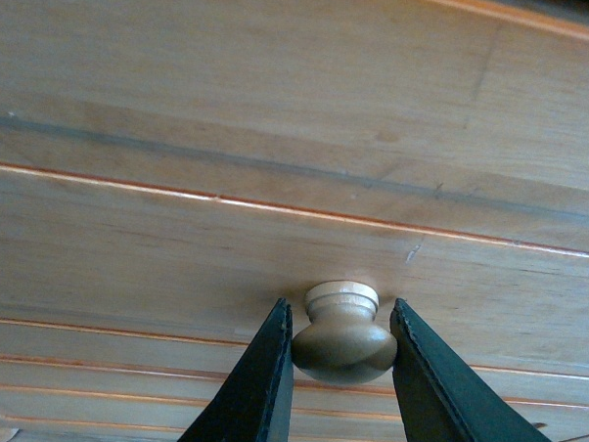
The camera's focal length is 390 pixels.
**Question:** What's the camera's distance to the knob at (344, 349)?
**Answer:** 0.083 metres.

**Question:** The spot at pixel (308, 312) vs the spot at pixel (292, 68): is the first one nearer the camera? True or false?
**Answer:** False.

